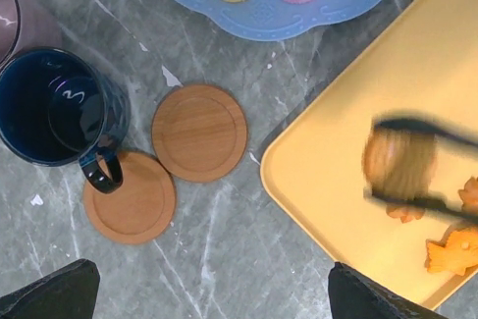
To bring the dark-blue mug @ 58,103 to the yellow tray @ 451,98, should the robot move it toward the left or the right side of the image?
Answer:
Right.
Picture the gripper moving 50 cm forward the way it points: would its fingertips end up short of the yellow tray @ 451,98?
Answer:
No.
